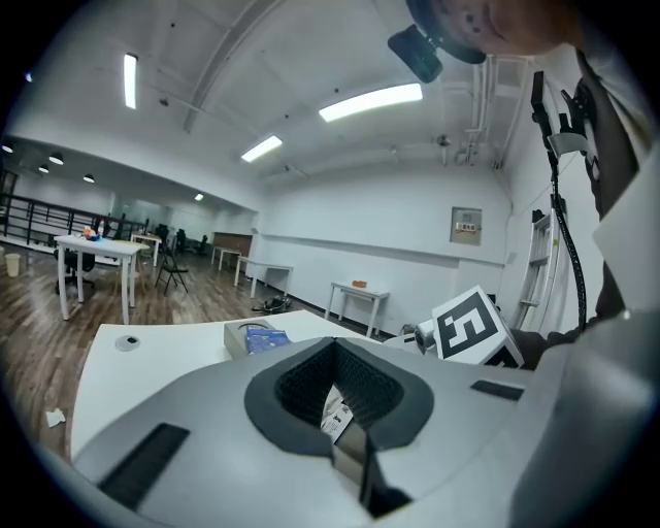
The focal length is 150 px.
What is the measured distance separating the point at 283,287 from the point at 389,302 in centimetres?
258.2

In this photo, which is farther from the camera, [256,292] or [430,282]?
[256,292]

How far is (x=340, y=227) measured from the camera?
9.871 feet

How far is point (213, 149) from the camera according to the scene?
2.917 metres

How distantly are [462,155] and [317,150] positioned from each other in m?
2.701

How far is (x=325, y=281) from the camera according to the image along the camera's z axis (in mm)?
3168

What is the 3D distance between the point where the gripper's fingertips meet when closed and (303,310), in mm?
704

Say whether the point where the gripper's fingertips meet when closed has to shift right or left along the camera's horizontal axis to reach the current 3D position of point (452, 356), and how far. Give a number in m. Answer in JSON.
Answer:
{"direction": "right", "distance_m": 0.088}

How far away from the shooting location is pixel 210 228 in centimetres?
515.3

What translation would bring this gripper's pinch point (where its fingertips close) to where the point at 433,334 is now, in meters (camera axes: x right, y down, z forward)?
(0.096, 0.022, 0.027)

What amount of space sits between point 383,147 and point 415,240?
1624mm

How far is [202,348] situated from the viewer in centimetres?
28.8

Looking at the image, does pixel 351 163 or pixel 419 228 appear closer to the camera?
pixel 419 228

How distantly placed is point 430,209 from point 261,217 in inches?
174.34

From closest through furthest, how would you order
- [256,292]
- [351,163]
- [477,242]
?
[477,242], [351,163], [256,292]

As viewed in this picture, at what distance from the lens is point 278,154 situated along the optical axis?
3165 mm

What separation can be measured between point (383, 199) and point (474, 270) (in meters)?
1.854

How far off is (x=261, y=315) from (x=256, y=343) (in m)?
2.310

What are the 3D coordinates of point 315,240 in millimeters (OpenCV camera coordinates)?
(-388, -472, 3424)

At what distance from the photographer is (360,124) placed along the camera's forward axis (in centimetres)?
205.3

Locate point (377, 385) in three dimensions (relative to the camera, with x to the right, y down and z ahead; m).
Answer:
(0.023, 0.063, 0.066)

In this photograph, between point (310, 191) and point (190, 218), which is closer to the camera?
point (310, 191)

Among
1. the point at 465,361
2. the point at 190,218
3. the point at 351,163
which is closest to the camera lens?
the point at 465,361

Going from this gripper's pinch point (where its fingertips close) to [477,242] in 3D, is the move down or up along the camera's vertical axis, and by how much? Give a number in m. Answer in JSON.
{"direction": "up", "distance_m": 0.327}

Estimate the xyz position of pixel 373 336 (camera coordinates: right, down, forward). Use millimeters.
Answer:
(653, 1187, 2301)

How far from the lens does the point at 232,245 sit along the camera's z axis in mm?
5369

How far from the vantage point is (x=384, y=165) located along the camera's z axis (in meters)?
2.613
